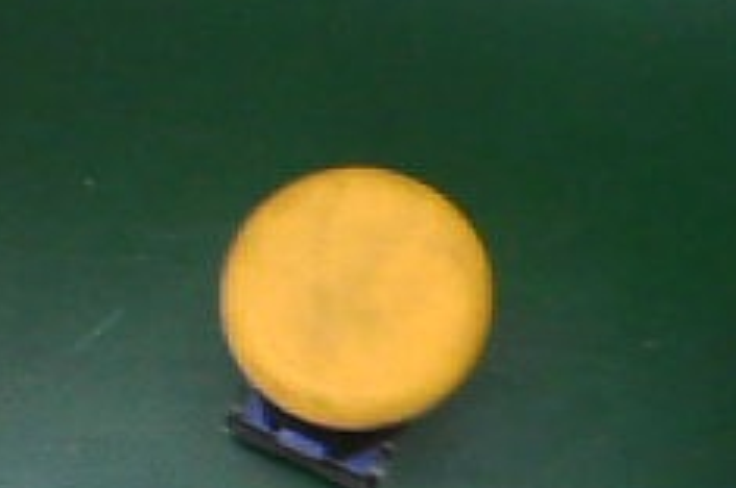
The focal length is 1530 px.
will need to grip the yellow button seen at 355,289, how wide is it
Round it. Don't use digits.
Four centimetres
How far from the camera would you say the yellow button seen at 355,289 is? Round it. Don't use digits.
Twenty-four centimetres
